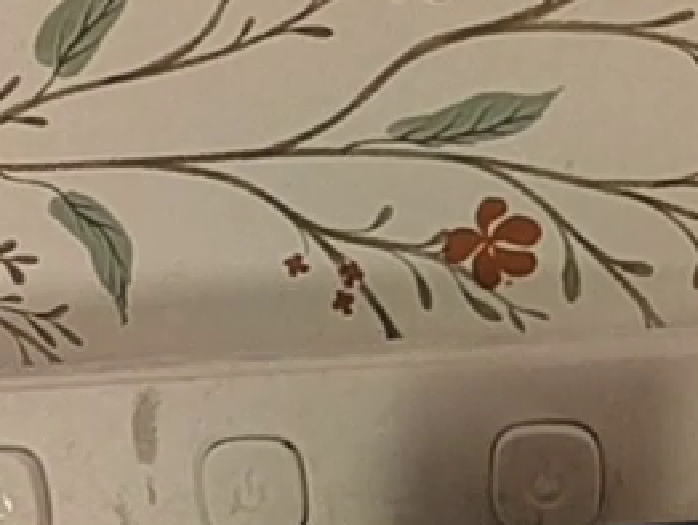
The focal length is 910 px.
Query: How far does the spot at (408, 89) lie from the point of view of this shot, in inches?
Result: 6.1 in
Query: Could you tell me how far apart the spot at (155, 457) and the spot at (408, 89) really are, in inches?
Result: 2.9 in
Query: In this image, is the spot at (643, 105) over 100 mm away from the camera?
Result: Yes
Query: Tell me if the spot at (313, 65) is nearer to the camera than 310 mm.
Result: Yes
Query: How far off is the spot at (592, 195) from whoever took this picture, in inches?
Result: 5.9 in
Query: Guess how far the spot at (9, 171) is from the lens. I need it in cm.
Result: 16.9 cm
